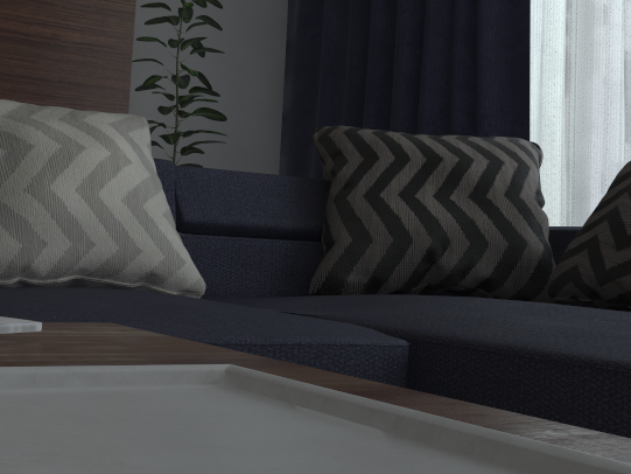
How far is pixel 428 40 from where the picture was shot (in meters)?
3.82

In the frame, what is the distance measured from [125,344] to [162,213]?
54.1 inches

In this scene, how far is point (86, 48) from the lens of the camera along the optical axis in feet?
10.5

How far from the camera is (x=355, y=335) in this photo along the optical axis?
153 cm

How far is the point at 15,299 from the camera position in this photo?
59.7 inches

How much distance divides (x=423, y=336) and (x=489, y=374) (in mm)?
154

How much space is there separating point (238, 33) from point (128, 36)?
1436mm

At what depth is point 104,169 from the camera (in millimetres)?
1983

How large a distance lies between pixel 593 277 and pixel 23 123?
46.4 inches

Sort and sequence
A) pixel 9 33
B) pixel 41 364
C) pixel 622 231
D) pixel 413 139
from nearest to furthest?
pixel 41 364, pixel 622 231, pixel 413 139, pixel 9 33

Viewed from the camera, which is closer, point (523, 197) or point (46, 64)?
point (523, 197)

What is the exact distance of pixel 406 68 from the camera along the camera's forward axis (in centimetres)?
395

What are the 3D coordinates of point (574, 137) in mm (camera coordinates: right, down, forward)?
(830, -321, 3300)

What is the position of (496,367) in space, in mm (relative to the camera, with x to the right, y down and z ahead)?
(246, 176, 1425)

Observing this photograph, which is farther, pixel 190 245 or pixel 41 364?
pixel 190 245

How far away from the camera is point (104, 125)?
2087 millimetres

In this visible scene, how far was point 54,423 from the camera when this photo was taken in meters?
0.34

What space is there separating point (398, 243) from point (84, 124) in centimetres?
75

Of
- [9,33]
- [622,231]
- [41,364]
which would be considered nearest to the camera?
[41,364]

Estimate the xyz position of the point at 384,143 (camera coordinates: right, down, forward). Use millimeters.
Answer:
(168, -230, 2507)

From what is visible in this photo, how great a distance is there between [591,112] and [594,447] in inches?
120

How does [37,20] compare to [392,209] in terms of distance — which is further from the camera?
[37,20]

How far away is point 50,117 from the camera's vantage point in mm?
2042
